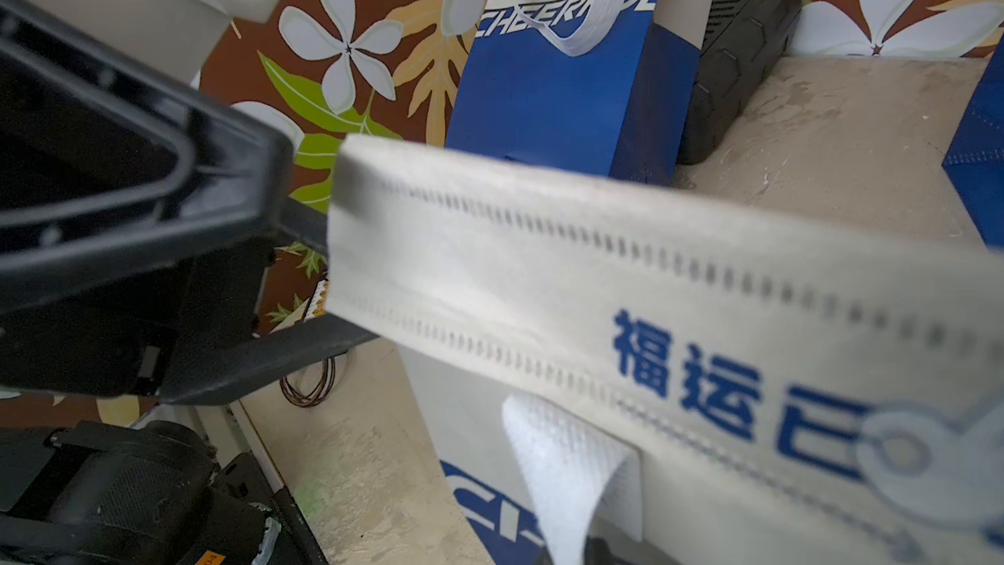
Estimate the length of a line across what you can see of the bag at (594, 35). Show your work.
Physical span ≈ 21.6 cm
Opposite edges: (484, 12), (698, 57)
Span in the image = √((698 - 484)² + (57 - 12)²) = 219 px
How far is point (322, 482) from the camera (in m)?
0.40
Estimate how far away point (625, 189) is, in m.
0.06
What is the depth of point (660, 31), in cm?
38.3
